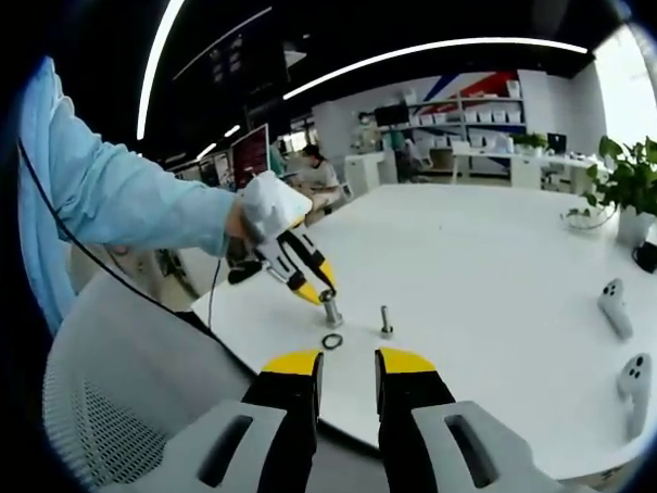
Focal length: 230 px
The surface at column 301, row 92 appears at a camera distance of 17ft.
The range from the camera to the surface at column 507, row 319 is 1ft.
From where the picture was taken, the surface at column 378, row 194 is about 4ft away.
